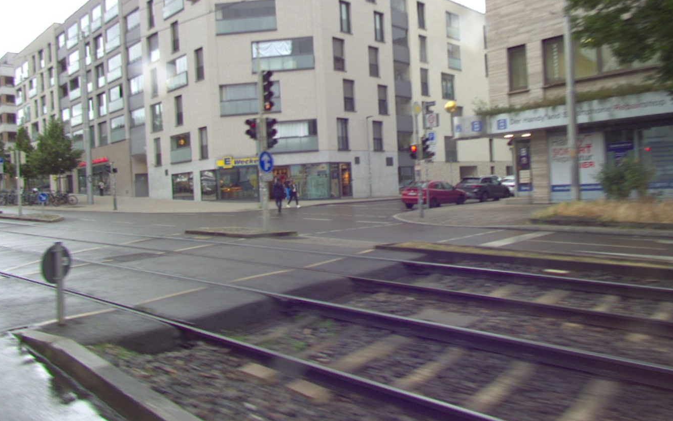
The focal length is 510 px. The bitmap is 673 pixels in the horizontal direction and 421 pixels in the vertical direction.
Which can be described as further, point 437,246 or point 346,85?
point 346,85

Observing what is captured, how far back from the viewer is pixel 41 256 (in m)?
9.54

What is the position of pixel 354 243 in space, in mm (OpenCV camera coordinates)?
(347, 611, 9846)

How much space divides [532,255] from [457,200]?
15165mm

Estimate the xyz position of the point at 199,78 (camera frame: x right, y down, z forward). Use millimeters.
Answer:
(-10133, -9492, 37231)

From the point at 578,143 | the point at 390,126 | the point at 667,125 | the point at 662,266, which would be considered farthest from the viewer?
the point at 390,126

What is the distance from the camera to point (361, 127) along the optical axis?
37953mm

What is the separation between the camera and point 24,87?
71228mm

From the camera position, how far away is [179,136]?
142 ft

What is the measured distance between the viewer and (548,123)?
2016 cm

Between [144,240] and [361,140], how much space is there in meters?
27.7

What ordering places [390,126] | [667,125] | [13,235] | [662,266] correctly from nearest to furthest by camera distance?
[662,266]
[13,235]
[667,125]
[390,126]

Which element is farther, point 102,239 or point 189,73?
point 189,73

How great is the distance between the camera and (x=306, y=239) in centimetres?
1054

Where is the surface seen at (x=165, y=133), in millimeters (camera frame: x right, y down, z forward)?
(-14128, -6224, 41655)

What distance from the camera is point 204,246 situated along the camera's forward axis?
10.2 m

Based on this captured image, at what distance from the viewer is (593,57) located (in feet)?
63.0

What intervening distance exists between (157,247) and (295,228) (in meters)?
4.03

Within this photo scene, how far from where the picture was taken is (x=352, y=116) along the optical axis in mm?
37219

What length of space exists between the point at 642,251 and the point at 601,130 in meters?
13.4

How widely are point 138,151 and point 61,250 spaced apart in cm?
4025

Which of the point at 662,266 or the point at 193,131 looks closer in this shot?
the point at 662,266

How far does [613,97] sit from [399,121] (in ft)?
80.1
